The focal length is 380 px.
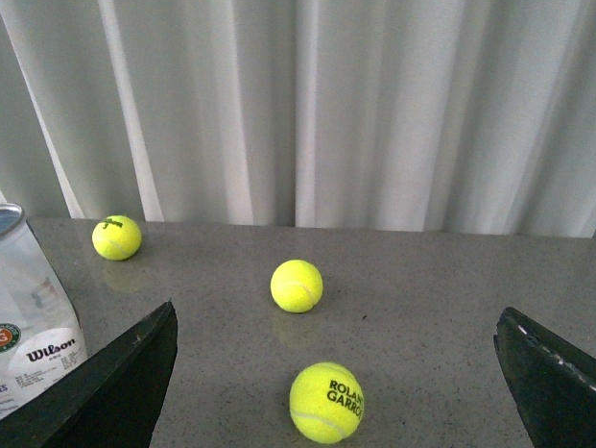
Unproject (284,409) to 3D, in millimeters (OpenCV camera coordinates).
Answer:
(-13, 182, 373)

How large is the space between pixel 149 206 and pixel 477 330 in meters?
0.566

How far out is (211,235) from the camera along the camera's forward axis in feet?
2.223

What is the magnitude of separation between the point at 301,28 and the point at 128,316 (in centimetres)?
45.6

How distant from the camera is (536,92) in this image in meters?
0.561

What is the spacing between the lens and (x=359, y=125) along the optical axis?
0.628 m

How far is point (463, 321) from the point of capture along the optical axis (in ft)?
1.610

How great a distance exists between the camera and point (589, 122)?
1.966ft

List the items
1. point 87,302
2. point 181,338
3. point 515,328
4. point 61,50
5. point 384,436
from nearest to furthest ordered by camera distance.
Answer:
point 515,328 → point 384,436 → point 181,338 → point 87,302 → point 61,50

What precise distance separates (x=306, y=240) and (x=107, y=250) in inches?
12.42

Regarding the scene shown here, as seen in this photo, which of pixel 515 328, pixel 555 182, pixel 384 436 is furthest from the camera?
pixel 555 182

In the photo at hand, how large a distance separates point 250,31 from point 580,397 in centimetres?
56.4

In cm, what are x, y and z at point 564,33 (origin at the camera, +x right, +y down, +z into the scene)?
(36.1, -25.8, 51.5)

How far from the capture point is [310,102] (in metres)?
0.576

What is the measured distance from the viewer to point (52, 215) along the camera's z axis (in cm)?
74.6

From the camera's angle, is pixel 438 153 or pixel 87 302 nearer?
pixel 87 302

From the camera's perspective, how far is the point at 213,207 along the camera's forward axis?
0.727 m

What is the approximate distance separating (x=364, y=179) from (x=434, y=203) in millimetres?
139

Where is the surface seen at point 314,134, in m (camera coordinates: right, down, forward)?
(0.026, -0.140, 0.599)

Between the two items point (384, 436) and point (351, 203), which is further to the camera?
point (351, 203)

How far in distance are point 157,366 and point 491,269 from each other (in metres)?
0.610

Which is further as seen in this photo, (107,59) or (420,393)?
(107,59)

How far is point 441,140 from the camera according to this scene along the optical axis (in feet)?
1.996
